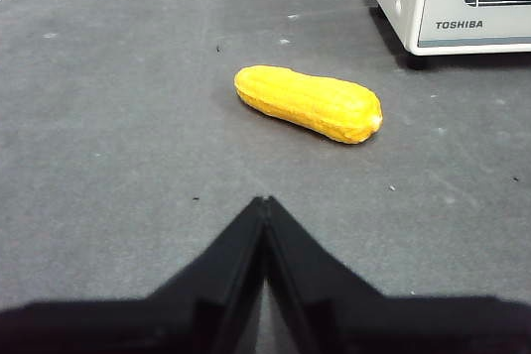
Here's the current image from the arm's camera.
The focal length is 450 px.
- The yellow-orange ribbed vegetable is how far from the camera, in centimeters? Format: JSON
- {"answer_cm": 32.7}
- How far apart sideways are the gripper tips and the yellow-orange ribbed vegetable, and in what direction, in centimeters? Format: JSON Count right as positive.
- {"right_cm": 5.5}
